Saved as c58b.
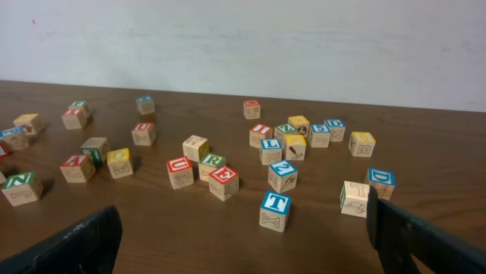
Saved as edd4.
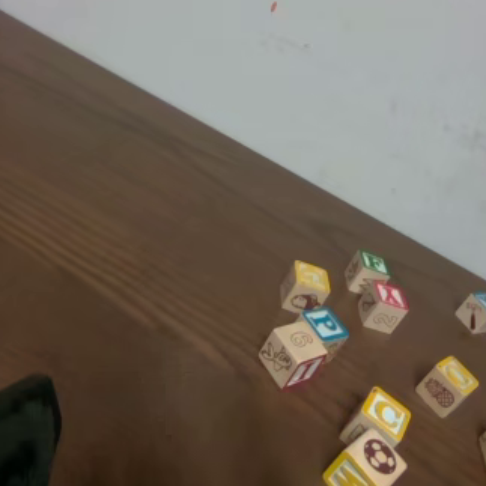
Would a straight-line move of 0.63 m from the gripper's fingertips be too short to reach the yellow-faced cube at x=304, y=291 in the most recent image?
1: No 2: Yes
1
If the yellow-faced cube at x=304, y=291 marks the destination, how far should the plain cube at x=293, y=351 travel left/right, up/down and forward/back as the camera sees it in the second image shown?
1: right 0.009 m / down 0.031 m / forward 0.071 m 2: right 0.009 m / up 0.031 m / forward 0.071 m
2
